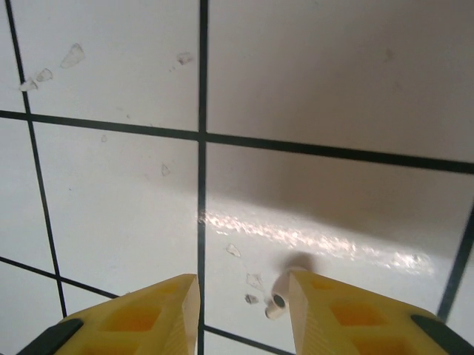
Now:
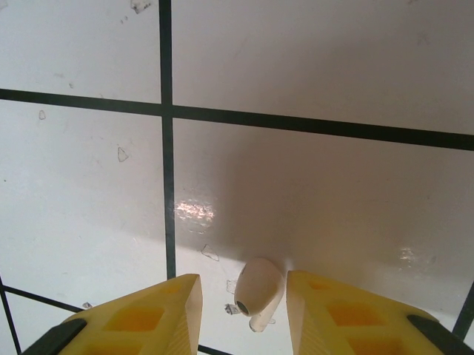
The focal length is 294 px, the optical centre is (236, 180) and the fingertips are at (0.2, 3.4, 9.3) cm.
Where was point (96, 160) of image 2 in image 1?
[144, 175]
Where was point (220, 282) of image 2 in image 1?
[241, 275]
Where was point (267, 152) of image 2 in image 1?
[283, 170]
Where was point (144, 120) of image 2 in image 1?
[183, 143]
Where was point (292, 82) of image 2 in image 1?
[302, 117]
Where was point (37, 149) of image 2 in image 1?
[98, 165]
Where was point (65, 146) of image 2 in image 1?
[120, 163]
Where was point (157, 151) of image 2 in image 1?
[193, 168]
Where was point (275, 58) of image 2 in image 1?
[289, 98]
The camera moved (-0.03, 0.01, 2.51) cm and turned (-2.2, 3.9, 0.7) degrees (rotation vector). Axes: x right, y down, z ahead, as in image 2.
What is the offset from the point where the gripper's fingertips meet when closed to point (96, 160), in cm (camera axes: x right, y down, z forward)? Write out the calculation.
Same point in image 1: (144, 175)
Lens distortion: small
Without the rotation = (144, 175) rotated by (2.2, -3.9, -0.7) degrees = (121, 165)
Parallax in x = 121 - 96 = 25 px
Pixels from centre = 121 - 236 = -115 px
Depth = (focal length * move right - pixels from centre * move ahead) / parallax = (294 * (-0.03) - (-115) * 2.51) / 25 = (-8.82 - (-288.65)) / 25 = 279.83 / 25 = 11.2 cm
Right of the camera = (x - centre x) * depth / focal length = (96 - 236) * 11.2 / 294 = -5.3 cm
Down from the camera = (y - centre y) * depth / focal length = (160 - 180) * 11.2 / 294 = -0.8 cm
From the fingertips = (right, down, depth) - fingertips = (-5.3, -0.8, 11.2) - (0.2, 3.4, 9.3) = (-5.5, -4.2, 1.9) cm
If I closed now, would that point be between the fingertips? no
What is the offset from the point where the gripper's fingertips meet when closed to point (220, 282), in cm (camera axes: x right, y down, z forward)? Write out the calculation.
Same point in image 1: (241, 275)
Lens distortion: small
Without the rotation = (241, 275) rotated by (2.2, -3.9, -0.7) degrees = (222, 263)
Parallax in y = 263 - 282 = -19 px
Pixels from centre = 263 - 180 = 83 px
Depth = (focal length * move down - pixels from centre * move ahead) / parallax = (294 * 0.01 - 83 * 2.51) / (-19) = (2.94 - 208.33) / (-19) = -205.39 / (-19) = 10.8 cm
Right of the camera = (x - centre x) * depth / focal length = (220 - 236) * 10.8 / 294 = -0.6 cm
Down from the camera = (y - centre y) * depth / focal length = (282 - 180) * 10.8 / 294 = 3.7 cm
From the fingertips = (right, down, depth) - fingertips = (-0.6, 3.7, 10.8) - (0.2, 3.4, 9.3) = (-0.8, 0.3, 1.5) cm
If I closed now, would that point be between the fingertips? maybe
